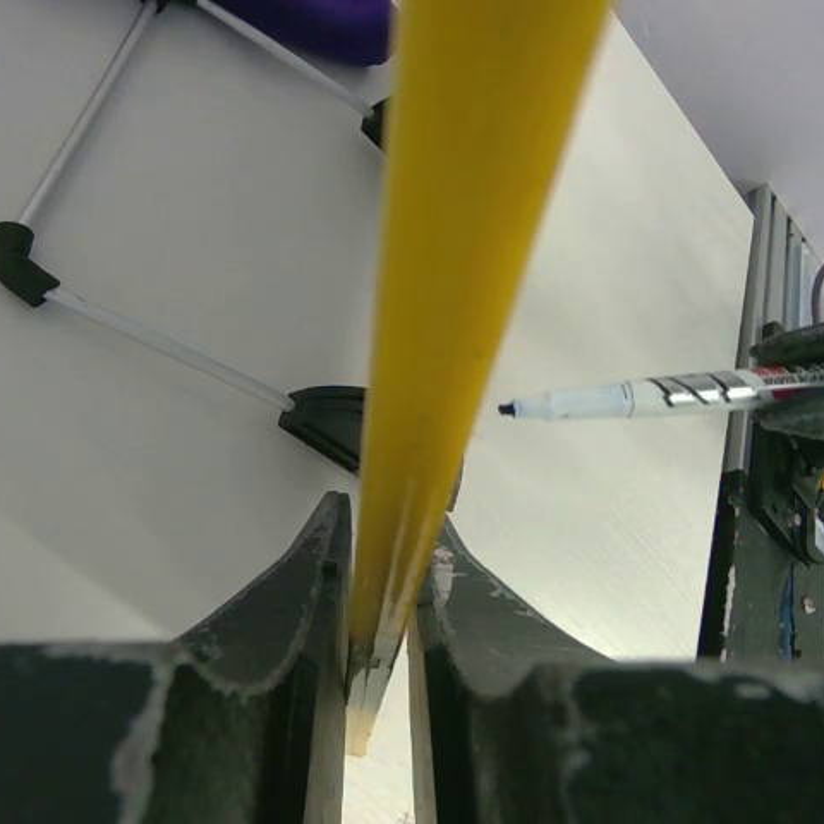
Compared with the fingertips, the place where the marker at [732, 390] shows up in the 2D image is higher.
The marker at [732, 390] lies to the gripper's right.
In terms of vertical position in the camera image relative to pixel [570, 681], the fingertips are further up.
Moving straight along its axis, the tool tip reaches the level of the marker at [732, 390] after 0.039 metres.
